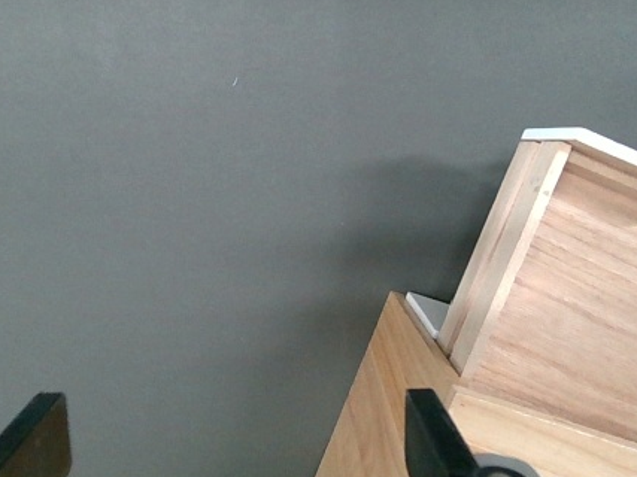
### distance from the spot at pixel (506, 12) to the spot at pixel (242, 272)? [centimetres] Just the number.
34.9

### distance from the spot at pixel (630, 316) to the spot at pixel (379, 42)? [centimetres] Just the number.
31.6

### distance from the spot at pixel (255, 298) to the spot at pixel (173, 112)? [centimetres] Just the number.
20.0

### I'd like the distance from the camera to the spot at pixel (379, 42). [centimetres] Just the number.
53.2

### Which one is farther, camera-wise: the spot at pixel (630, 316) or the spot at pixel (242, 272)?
spot at pixel (242, 272)

